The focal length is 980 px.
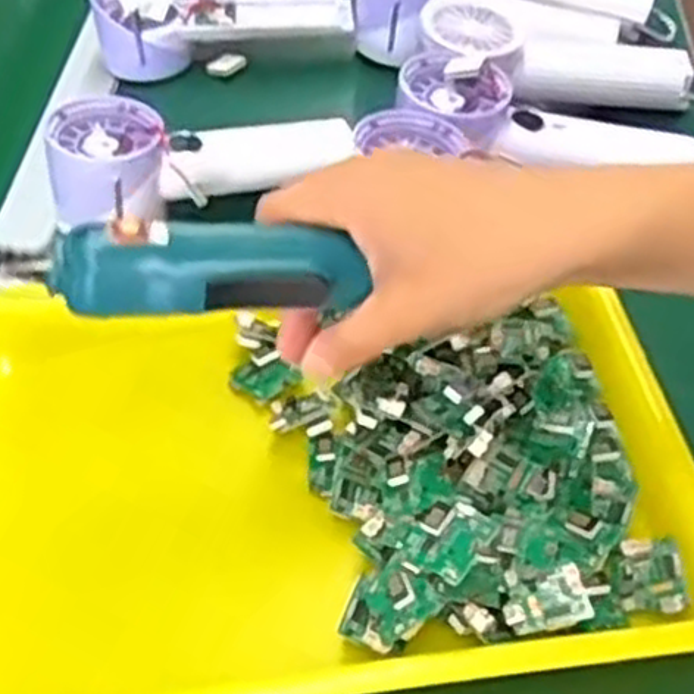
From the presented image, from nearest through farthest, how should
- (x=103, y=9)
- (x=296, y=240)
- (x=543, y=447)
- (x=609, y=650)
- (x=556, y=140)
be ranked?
(x=609, y=650) < (x=296, y=240) < (x=543, y=447) < (x=556, y=140) < (x=103, y=9)

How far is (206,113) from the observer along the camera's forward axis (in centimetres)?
70.6

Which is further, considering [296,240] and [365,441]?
[365,441]

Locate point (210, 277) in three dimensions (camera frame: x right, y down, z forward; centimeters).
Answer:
(-5.1, -2.5, 37.1)

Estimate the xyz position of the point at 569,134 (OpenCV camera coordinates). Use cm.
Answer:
(12.7, -11.9, 57.4)

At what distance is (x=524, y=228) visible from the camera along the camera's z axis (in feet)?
1.222

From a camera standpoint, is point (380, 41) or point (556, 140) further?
point (380, 41)

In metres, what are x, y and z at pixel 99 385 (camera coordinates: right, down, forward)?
(-0.119, 0.019, 0.472)

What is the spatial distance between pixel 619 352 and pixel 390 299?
0.137 meters

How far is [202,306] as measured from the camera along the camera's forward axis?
0.372m

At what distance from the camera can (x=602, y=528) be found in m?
0.403

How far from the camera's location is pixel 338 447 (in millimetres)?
445

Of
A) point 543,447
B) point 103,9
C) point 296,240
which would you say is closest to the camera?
point 296,240

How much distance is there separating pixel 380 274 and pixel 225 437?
0.126 m

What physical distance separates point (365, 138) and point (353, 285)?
0.170 m

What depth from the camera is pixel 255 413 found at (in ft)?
1.568

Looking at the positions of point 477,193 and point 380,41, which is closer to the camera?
point 477,193

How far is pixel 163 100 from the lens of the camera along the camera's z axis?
0.697 m

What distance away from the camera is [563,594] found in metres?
0.376

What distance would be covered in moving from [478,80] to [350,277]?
0.232 metres

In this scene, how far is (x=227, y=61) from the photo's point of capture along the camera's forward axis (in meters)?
0.695

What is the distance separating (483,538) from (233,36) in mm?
437

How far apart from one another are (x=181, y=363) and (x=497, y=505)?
17.3cm
